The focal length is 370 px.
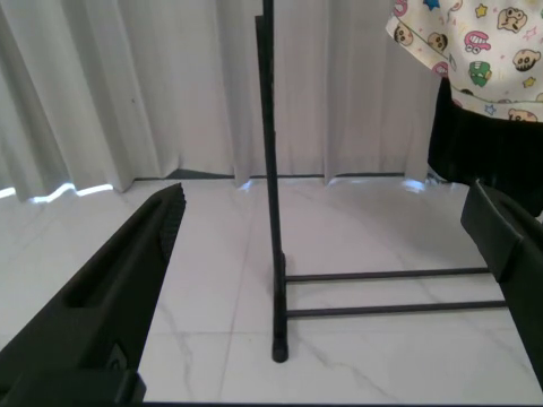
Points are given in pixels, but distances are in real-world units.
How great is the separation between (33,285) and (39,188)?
2.069 feet

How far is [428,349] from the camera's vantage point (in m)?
0.899

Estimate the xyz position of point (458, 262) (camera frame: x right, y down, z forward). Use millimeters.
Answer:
(620, 197, 1173)

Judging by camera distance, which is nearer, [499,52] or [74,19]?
[499,52]

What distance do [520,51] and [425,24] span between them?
0.227 m

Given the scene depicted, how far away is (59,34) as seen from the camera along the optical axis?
1401 millimetres

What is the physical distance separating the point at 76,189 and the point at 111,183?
0.554 ft

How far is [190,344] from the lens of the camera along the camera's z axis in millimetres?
967

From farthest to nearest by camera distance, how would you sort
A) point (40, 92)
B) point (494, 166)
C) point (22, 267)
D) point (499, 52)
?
point (40, 92) → point (22, 267) → point (494, 166) → point (499, 52)

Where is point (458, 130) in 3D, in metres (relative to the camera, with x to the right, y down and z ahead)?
(0.463, -0.180, 0.876)

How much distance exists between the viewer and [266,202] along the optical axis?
1560mm

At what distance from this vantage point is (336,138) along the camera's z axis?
5.361 feet

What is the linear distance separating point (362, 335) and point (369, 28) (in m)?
1.118

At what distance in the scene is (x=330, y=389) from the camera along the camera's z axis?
0.830 metres

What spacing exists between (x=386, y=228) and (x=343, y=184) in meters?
0.377

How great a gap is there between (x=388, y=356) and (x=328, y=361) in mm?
150

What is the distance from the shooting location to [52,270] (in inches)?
49.65

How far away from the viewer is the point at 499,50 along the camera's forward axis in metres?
0.673

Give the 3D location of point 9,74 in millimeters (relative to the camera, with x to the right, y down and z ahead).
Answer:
(-1004, -499, 1469)

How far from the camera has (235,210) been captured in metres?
1.521

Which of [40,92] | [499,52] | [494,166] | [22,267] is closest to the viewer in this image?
[499,52]

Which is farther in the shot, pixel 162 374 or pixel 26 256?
pixel 26 256
